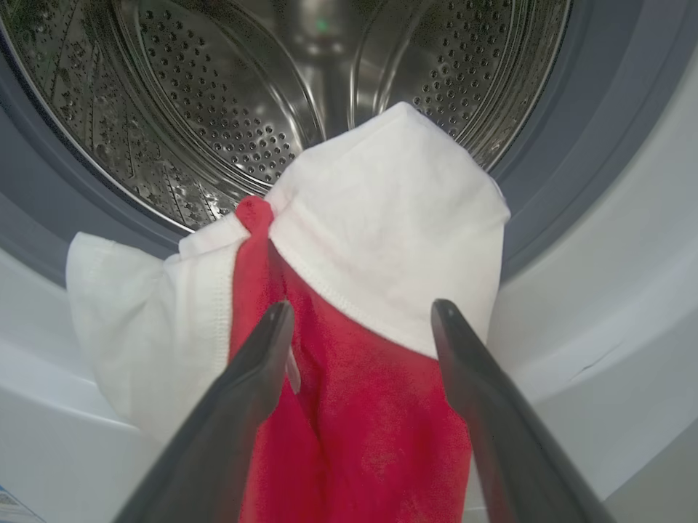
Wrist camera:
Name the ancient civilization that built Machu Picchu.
Machu Picchu was built by the Inca civilization.
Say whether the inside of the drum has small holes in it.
Yes, the inside of the drum has many small holes.
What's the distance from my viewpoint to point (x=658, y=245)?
I'd say 0.158 metres.
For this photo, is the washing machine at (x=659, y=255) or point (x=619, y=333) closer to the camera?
Going with the washing machine at (x=659, y=255).
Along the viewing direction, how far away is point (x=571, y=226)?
The depth is 0.163 metres.
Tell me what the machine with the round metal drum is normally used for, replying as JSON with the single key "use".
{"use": "washing clothes"}
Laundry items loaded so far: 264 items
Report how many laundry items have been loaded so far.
So far, 264 items have been loaded.
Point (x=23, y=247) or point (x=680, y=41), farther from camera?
Point (x=23, y=247) sits farther back.
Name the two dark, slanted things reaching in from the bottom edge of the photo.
Gripper fingers
